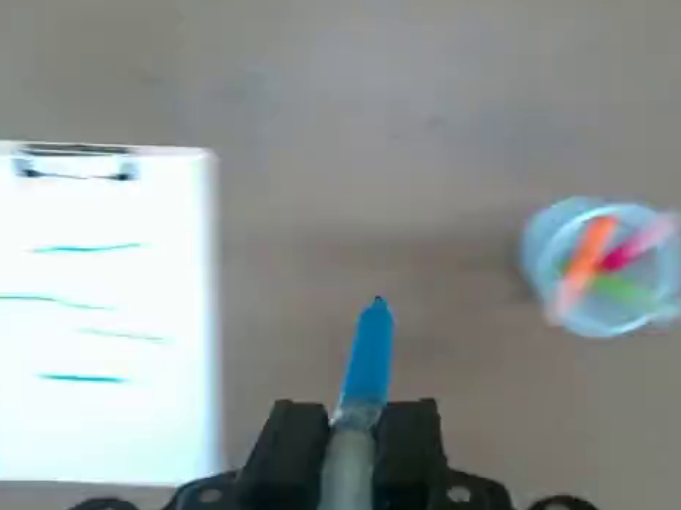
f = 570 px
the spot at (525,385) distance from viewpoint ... 488 millimeters.
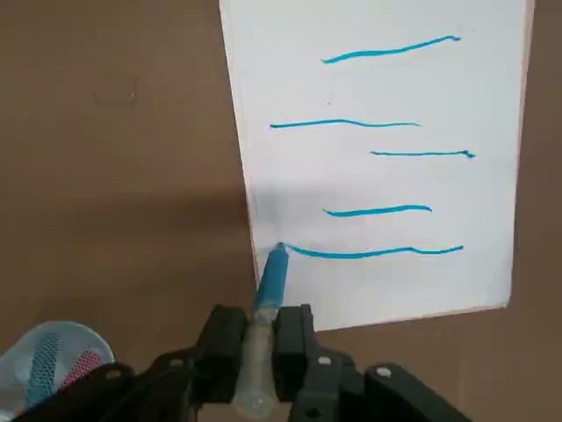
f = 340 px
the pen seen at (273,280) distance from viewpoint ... 197 millimeters.
